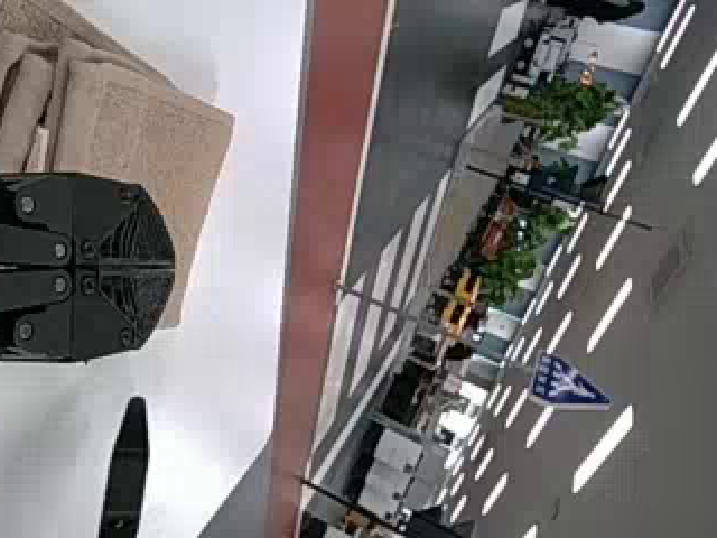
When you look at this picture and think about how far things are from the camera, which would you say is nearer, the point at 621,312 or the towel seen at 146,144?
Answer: The towel seen at 146,144.
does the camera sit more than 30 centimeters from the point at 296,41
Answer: Yep.
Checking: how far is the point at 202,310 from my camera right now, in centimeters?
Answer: Approx. 50 centimeters.
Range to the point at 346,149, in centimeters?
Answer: Approx. 309 centimeters.
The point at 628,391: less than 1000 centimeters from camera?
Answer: Yep.
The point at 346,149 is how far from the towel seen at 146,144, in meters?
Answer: Approx. 2.88 meters.
